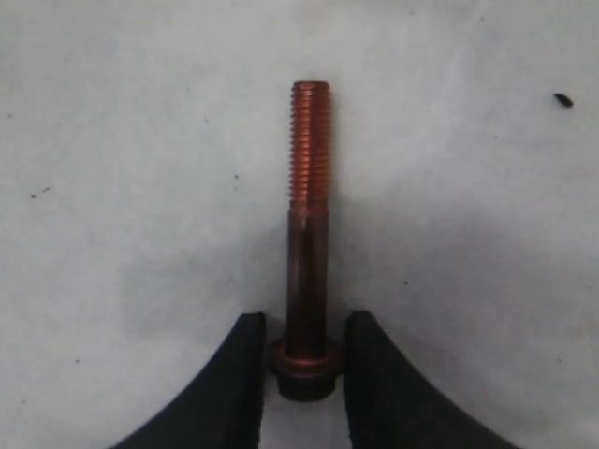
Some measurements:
Let me know the depth of the copper bolt located at (309, 215). 101 millimeters
Tell me the distance from the viewpoint to the surface at (303, 351). 105 millimeters
So is the surface at (446, 316) further from the camera than 280 millimeters, would you say? True or false? false
Tell me the distance between the camera and the surface at (52, 94). 106 millimeters
